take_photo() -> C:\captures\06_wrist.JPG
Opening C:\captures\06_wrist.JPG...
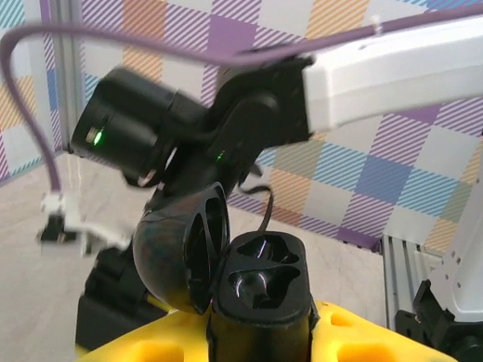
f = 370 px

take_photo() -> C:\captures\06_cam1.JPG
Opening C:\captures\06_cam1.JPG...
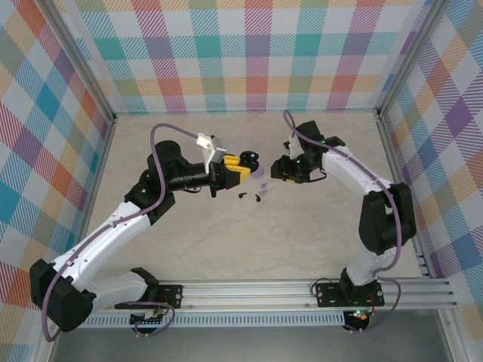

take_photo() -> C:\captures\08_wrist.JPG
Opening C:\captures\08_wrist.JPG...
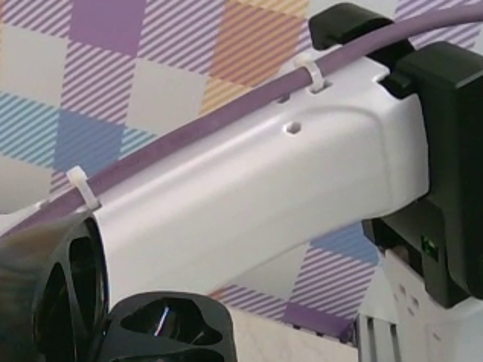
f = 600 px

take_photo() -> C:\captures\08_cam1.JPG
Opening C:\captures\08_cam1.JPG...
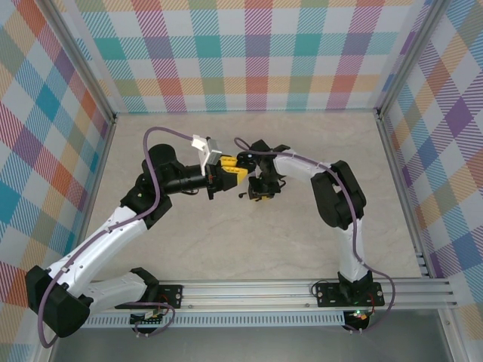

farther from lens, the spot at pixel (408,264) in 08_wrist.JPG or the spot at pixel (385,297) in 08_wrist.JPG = spot at pixel (385,297) in 08_wrist.JPG
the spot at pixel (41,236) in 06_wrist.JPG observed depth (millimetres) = 287
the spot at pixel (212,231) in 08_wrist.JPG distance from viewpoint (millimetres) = 217
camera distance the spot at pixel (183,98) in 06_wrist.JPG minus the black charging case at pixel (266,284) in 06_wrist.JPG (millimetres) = 207
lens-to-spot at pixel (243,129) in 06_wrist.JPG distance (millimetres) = 240
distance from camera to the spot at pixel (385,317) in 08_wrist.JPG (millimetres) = 801
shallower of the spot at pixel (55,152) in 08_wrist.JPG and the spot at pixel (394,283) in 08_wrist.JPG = spot at pixel (394,283) in 08_wrist.JPG
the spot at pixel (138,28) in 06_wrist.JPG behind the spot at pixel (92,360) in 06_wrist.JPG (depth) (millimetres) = 659
